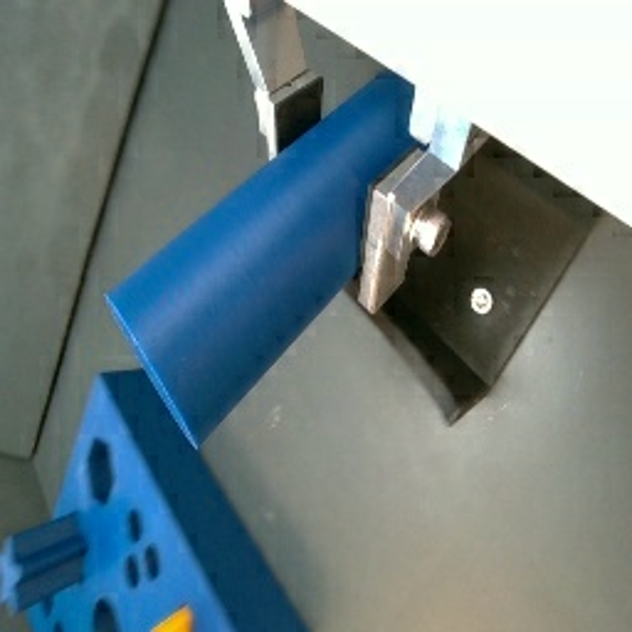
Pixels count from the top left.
how far away is the point at (492, 364) from the camera in this shot
Roughly 7.7 inches
how far away is the point at (502, 534) from the camera in this shot
Roughly 7.8 inches
how far away is the point at (386, 423) from the camera in this shot
Roughly 9.2 inches
how far away is the point at (324, 455) from the camera in this shot
Roughly 10.1 inches
how far away is the point at (159, 457) from the camera in this shot
Roughly 11.6 inches
how far away is the point at (341, 176) from the camera in this shot
Roughly 5.0 inches
